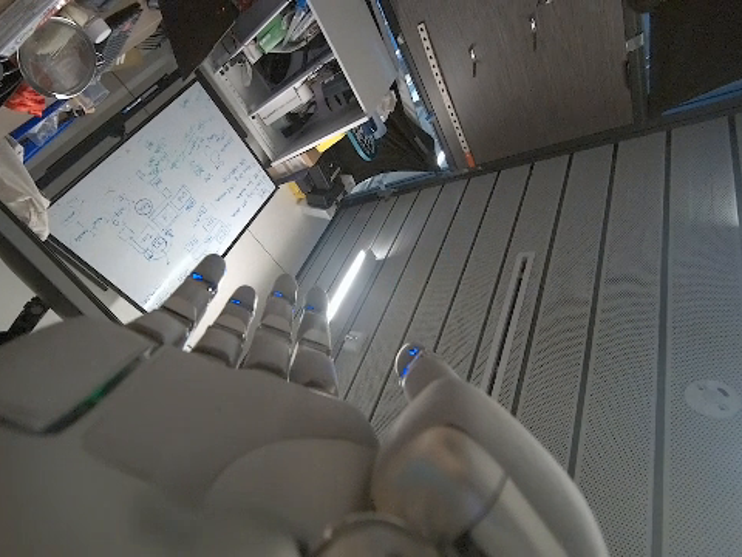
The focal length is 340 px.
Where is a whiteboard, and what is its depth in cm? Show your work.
Location: (161, 180)
Opposite edges: (93, 266), (241, 139)
Apparent size = √((241 − 93)² + (266 − 139)²) = 195 px
Actual size ≈ 105.8 cm
Depth = focal length × actual size / apparent size = 340 × 105.8 / 195 = 184.5 cm
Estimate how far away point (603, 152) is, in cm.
179.3
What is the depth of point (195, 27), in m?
0.741
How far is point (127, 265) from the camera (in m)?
1.758
